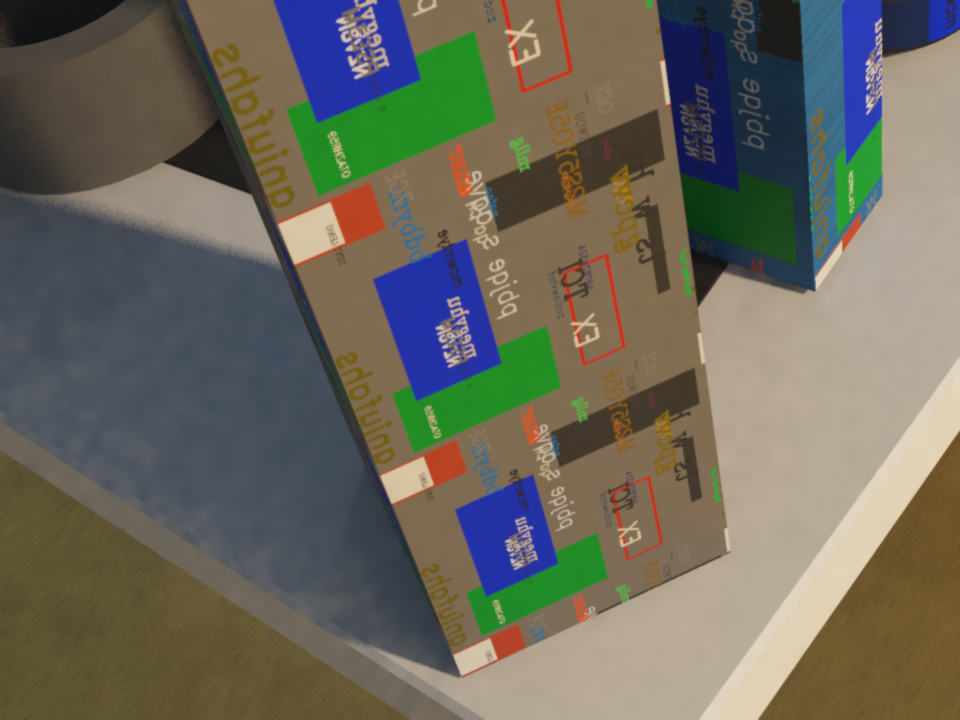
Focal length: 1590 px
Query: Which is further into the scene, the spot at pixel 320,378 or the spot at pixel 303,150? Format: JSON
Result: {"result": "spot at pixel 320,378"}
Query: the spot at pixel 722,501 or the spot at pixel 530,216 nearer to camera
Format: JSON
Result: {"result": "spot at pixel 530,216"}
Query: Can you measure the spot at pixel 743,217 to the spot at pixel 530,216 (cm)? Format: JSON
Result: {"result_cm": 15}
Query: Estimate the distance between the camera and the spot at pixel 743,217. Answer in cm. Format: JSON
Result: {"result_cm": 41}
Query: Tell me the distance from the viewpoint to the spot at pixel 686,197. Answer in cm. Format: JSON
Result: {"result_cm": 42}
